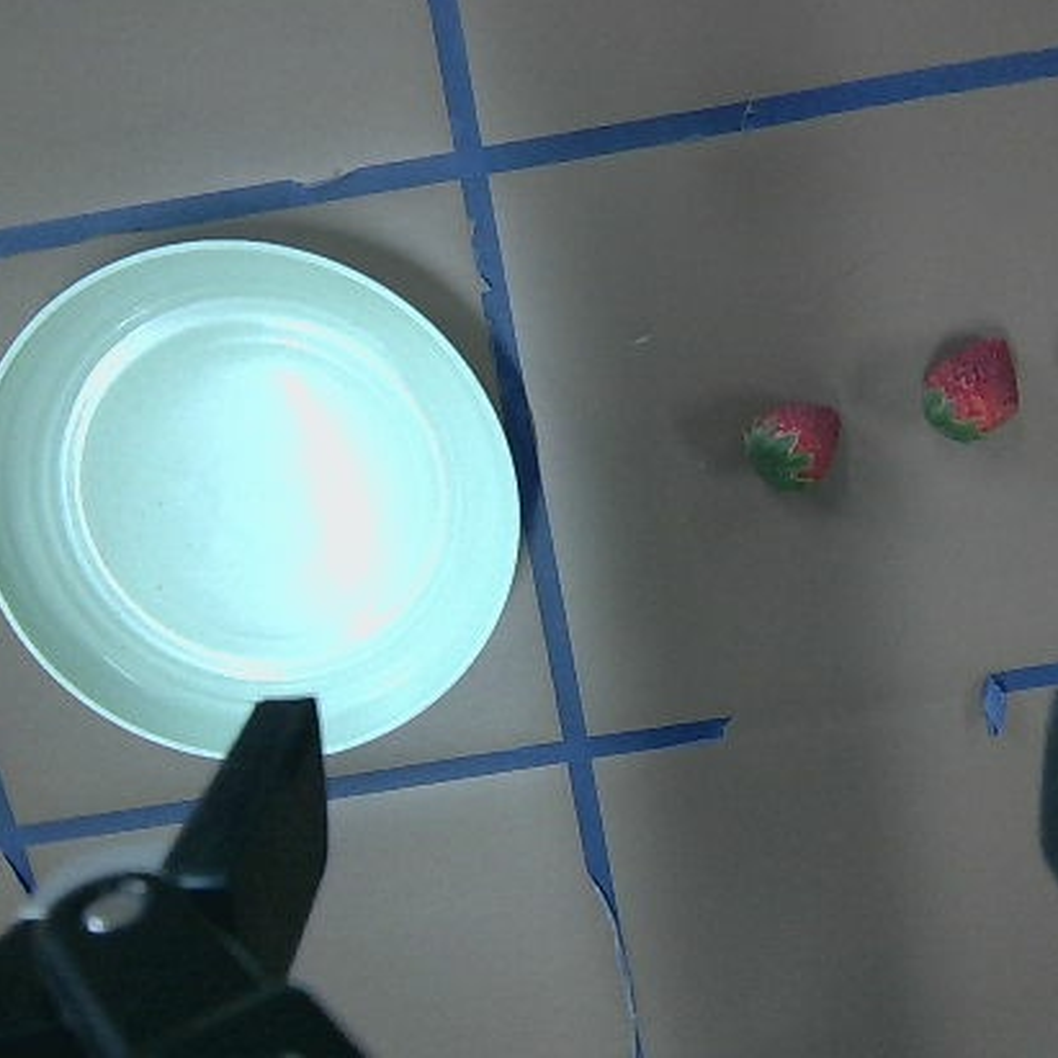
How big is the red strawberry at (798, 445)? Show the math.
True span: about 3.2 cm
Edge pixels: (745, 445), (835, 445)
Span in pixels = 835 - 745 = 90 px
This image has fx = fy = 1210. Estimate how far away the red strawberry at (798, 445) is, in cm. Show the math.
Distance = focal length * true span / span in pixels = 1210 * 3.2 / 90 = 43.0 cm
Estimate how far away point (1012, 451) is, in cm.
45.9
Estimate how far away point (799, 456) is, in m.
0.427
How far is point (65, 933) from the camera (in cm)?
9.6
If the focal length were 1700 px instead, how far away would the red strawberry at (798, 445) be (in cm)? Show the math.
Distance = focal length * true span / span in pixels = 1700 * 3.2 / 90 = 60.4 cm
